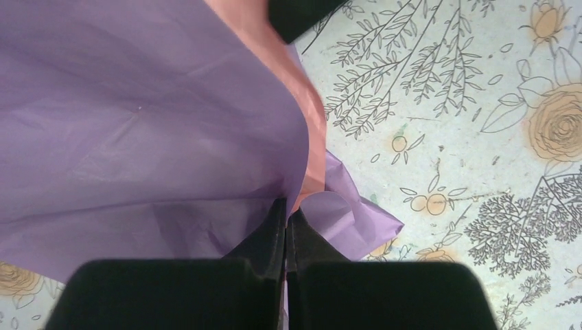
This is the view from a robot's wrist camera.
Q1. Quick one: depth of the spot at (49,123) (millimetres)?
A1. 154

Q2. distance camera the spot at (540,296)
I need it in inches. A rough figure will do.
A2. 7

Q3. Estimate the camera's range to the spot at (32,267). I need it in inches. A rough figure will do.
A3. 7

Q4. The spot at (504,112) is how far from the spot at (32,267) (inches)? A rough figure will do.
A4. 11

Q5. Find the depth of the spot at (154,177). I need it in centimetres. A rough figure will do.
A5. 16

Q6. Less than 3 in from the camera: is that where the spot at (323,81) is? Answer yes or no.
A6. No

